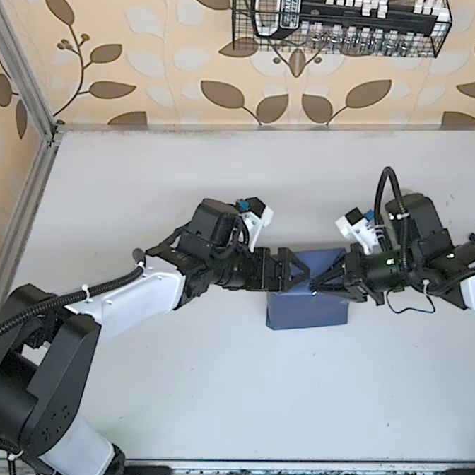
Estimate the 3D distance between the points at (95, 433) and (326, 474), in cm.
37.4
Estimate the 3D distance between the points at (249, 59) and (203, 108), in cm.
17.5
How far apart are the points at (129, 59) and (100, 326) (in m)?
0.761
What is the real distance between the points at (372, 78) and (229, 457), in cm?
80.8
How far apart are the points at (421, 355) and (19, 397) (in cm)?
66.7
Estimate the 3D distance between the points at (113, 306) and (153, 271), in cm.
9.4
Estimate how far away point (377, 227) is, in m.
0.821
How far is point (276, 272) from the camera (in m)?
0.786
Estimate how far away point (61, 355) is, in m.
0.459
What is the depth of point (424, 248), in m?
0.700
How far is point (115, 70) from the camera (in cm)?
113.6
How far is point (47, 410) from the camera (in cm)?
44.7
